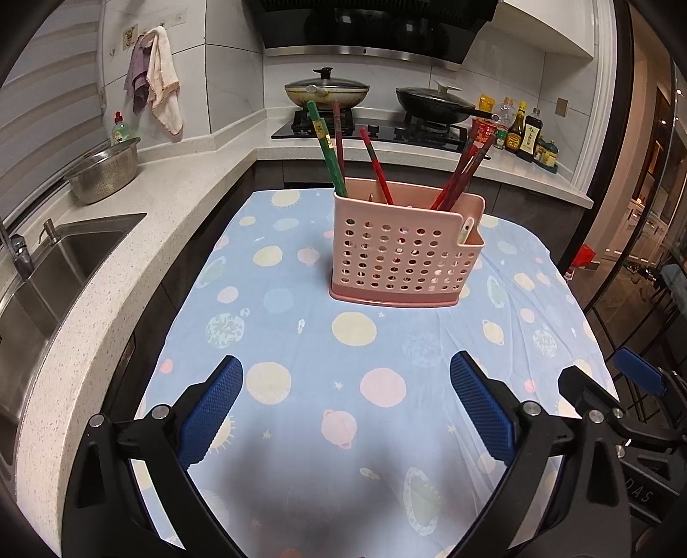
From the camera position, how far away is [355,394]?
0.254 metres

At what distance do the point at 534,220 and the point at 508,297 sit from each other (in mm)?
701

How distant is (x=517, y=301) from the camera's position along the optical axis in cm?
36.2

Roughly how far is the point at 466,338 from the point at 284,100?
4.143 ft

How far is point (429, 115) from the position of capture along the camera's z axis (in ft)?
2.647

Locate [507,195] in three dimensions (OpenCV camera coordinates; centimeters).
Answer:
(56.4, -28.9, 75.5)

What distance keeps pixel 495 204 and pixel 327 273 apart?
28.62 inches

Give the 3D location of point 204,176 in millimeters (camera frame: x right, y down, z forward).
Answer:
(-319, -234, 512)

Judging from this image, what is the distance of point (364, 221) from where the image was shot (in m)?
0.266

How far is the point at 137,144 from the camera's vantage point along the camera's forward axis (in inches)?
24.06

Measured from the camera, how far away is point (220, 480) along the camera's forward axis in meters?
0.172

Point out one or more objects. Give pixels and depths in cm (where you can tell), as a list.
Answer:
- sink [64,266]
- steel colander [102,170]
- pink perforated utensil holder [406,251]: 28.6 cm
- pale utensil [465,227]

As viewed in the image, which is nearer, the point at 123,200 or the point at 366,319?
the point at 366,319

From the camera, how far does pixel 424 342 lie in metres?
0.303

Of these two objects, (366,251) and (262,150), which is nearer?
(366,251)

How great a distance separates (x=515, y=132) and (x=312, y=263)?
1186 mm

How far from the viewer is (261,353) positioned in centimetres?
28.0

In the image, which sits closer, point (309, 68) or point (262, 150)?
point (262, 150)
